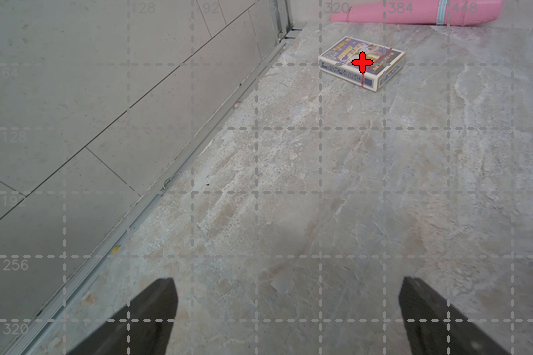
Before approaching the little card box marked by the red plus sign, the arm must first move 87 mm right and 43 mm up.
